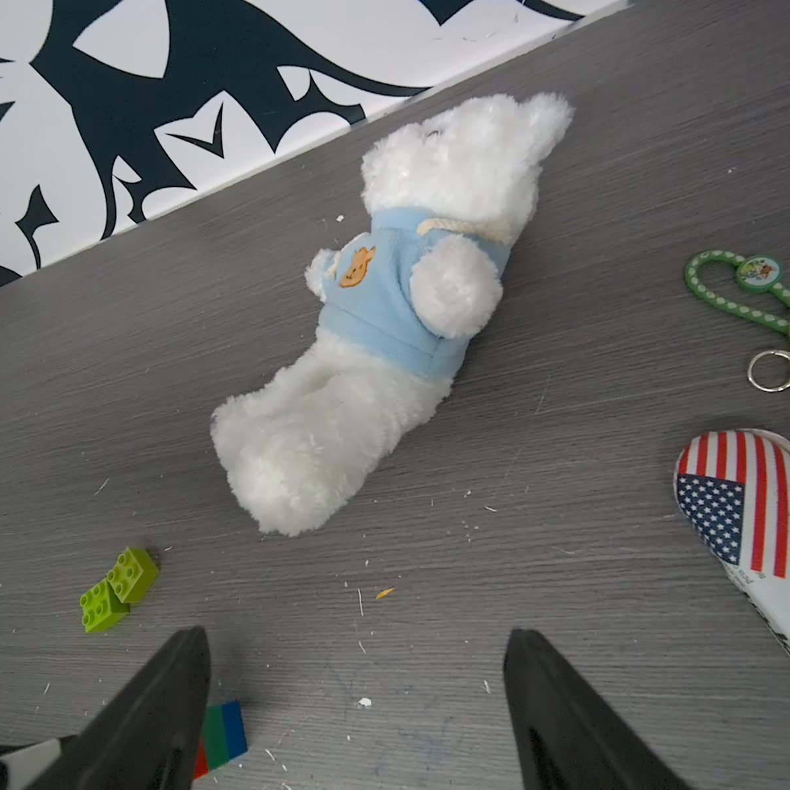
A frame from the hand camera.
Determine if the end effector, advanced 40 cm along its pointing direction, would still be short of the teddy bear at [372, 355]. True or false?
False
